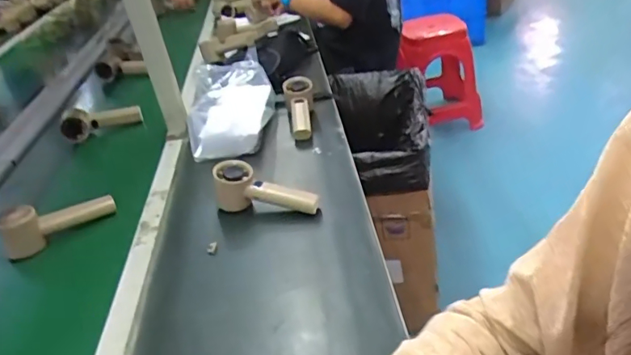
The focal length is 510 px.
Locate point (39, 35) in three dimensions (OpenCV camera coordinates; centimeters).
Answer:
(-83.2, -43.0, 156.5)

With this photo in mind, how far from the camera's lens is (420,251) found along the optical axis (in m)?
1.276

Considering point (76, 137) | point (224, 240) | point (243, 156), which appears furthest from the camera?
point (76, 137)

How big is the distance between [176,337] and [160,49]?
0.525 meters

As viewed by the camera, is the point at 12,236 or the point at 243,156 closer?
the point at 12,236

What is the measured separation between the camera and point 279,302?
1.982ft

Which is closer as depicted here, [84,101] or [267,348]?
[267,348]

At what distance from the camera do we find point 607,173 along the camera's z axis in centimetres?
27.7

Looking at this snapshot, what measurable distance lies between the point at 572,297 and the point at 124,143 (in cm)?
94.3

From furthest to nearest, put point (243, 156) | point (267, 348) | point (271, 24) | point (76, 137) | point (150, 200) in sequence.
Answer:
1. point (271, 24)
2. point (76, 137)
3. point (243, 156)
4. point (150, 200)
5. point (267, 348)

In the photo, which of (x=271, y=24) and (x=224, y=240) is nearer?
(x=224, y=240)

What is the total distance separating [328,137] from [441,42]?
1382mm

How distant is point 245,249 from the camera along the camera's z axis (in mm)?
694

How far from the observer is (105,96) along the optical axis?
123.8cm

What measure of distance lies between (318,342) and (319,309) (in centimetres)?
4.8

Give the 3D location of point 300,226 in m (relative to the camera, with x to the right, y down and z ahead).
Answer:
(-0.021, 0.069, 0.719)

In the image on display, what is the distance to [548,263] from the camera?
1.081 feet

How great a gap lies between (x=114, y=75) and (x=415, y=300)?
36.71 inches

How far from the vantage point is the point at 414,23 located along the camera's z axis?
216.6 centimetres

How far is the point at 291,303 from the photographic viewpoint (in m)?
0.602

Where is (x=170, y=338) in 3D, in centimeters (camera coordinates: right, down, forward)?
(-15.8, 17.6, 56.7)

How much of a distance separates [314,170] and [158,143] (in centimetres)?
40.8

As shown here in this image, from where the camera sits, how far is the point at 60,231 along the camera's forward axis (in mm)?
753
